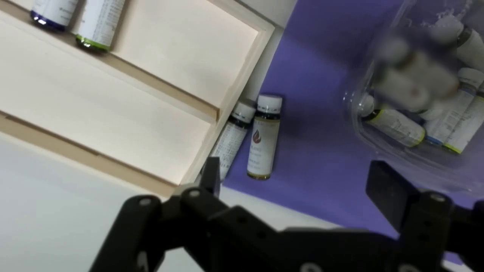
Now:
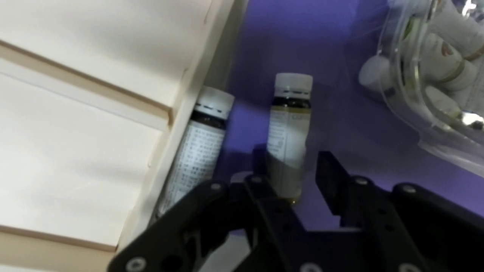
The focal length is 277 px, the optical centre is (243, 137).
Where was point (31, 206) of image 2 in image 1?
[138, 153]
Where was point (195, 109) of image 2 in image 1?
[231, 114]
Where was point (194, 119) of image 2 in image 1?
[230, 120]
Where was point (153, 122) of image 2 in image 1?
[207, 117]
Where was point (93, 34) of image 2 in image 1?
[181, 65]
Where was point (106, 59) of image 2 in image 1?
[186, 79]
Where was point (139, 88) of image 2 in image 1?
[201, 97]
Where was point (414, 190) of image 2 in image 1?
on the gripper
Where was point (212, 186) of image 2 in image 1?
on the gripper
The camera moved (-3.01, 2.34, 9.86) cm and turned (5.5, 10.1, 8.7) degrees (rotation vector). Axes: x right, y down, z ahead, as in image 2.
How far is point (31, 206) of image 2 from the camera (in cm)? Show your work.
Match in image 1: (138, 153)
Lens distortion: small
Corrected for the turn = (138, 153) rotated by (-5.5, -10.1, -8.7) degrees = (82, 204)
Shift in x = 82 - 31 = 51 px
Pixels from centre = 82 - 243 = -161 px
Depth = (focal length * move right - pixels from centre * move ahead) / shift = (277 * (-3.01) - (-161) * 9.86) / 51 = (-833.77 - (-1587.46)) / 51 = 753.69 / 51 = 14.8 cm
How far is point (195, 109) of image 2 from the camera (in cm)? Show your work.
Match in image 1: (231, 114)
Lens distortion: small
Corrected for the turn = (231, 114) rotated by (-5.5, -10.1, -8.7) degrees = (180, 146)
Shift in y = 146 - 109 = 37 px
Pixels from centre = 146 - 137 = 9 px
Depth = (focal length * move down - pixels from centre * move ahead) / shift = (277 * 2.34 - 9 * 9.86) / 37 = (648.18 - 88.74) / 37 = 559.44 / 37 = 15.1 cm
